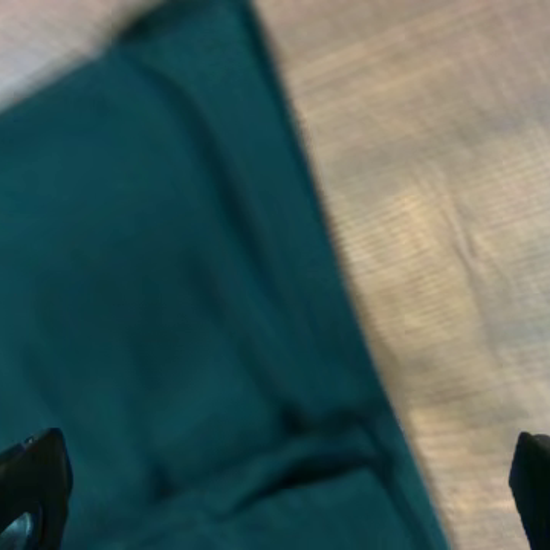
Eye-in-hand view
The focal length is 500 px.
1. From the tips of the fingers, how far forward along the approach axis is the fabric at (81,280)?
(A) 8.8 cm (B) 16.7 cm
(A)
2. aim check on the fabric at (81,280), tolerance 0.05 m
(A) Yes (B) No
(B)
